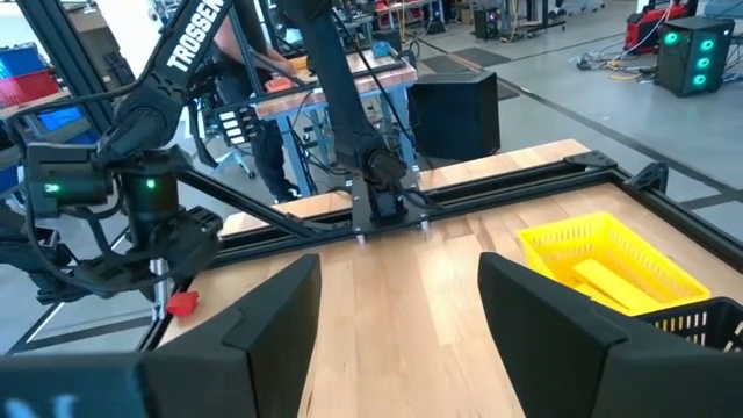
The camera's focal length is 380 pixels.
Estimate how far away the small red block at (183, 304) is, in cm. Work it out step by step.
Real span ≈ 4.3 cm
Edges: (166, 304), (197, 304)
Span in the image = 197 − 166 = 31 px
Distance = focal length × real span / span in the image = 380 × 4.3 / 31 = 52.7 cm
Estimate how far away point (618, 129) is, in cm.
255.2
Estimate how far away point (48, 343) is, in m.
1.888
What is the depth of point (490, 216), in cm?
59.4
